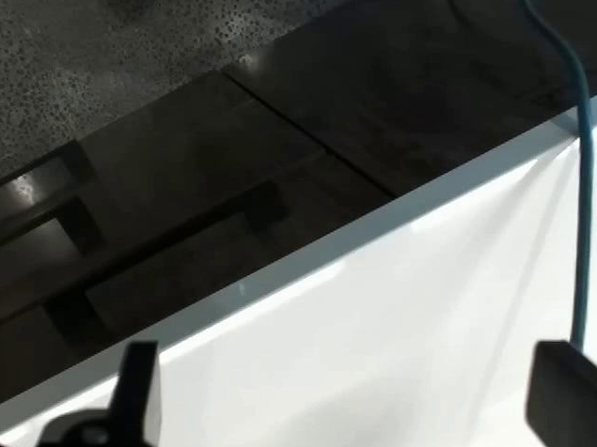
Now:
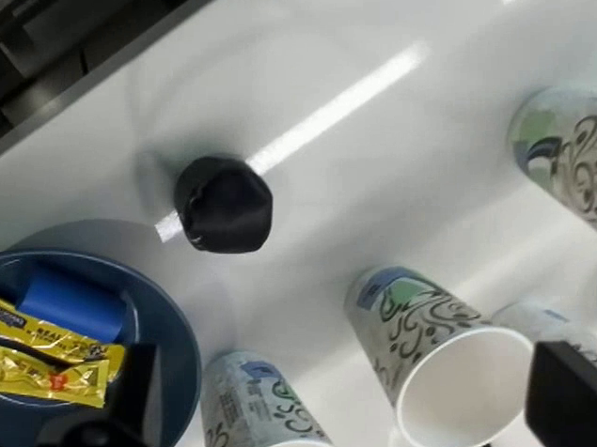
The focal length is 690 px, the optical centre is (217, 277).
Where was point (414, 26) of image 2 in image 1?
[234, 416]
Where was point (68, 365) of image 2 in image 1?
out of view
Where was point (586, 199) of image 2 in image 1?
out of view
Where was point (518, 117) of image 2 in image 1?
out of view
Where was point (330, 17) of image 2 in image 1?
[166, 409]
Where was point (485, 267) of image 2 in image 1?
out of view
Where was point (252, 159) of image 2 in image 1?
out of view
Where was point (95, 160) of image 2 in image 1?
out of view
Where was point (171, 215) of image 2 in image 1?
out of view
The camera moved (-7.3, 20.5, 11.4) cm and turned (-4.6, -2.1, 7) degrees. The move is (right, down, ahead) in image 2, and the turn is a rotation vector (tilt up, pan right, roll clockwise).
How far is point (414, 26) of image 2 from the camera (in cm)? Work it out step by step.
Same point in image 1: (234, 416)
Lens distortion: small
With the camera's turn undone = (234, 416) rotated by (4.6, 2.1, -7) degrees = (272, 355)
Disparity in y = 355 - 26 = 329 px
Pixels from centre = 355 - 277 = 78 px
Depth = (focal length * move down - pixels from centre * move ahead) / disparity = (690 * 20.5 - 78 * 11.4) / 329 = (14145 - 889.2) / 329 = 13255.8 / 329 = 40.3 cm
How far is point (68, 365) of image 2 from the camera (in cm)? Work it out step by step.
Same point in image 1: out of view, so can't triangulate
Estimated depth ≈ 44.7 cm
